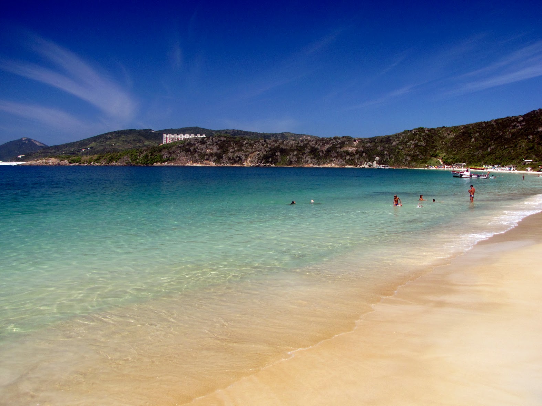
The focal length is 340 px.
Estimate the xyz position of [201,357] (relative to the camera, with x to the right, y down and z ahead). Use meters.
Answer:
(-1.01, 2.25, 4.91)

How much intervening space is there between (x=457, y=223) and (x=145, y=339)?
17297 millimetres

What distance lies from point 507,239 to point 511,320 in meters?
9.11

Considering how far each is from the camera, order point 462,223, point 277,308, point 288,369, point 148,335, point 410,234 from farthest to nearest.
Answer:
point 462,223 > point 410,234 > point 277,308 > point 148,335 > point 288,369

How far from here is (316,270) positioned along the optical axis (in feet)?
31.8

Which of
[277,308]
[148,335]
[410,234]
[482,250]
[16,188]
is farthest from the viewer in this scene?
[16,188]

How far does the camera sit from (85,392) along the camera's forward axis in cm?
415

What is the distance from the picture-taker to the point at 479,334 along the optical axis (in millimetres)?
5308

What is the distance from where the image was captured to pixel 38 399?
13.2 ft

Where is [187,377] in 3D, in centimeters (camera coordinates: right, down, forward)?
(-108, 227, 437)

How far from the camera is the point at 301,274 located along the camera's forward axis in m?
9.33

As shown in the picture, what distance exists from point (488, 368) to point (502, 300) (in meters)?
3.08

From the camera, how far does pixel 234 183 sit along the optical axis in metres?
56.3

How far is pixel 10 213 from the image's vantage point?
2094 centimetres

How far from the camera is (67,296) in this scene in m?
7.76

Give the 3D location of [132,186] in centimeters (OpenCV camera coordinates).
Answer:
(-1904, -219, 4643)

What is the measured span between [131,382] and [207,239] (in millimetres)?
9958

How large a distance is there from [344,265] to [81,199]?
90.2ft

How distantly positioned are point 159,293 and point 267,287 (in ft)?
8.40

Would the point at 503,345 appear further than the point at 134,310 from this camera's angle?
No

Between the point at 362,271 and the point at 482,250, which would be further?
the point at 482,250

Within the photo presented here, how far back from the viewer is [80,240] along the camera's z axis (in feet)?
45.5
